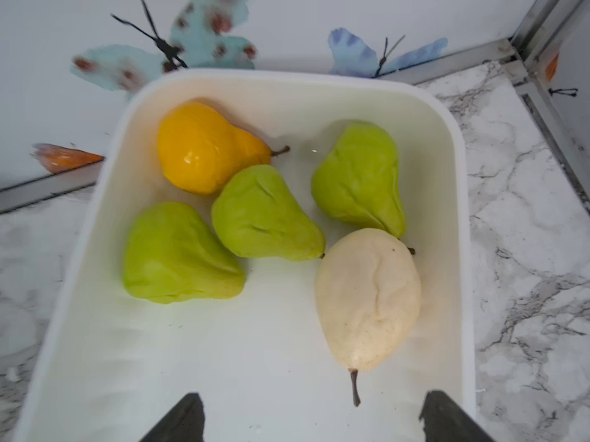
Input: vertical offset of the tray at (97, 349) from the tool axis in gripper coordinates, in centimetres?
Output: 5.9 down
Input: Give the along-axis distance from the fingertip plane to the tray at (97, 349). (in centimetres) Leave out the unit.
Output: 8.5
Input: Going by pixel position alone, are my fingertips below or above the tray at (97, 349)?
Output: below
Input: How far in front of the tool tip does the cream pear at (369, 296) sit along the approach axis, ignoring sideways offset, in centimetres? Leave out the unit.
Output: 7.9
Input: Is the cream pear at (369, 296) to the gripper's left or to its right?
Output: right
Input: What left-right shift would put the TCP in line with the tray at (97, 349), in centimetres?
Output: 14.9 left
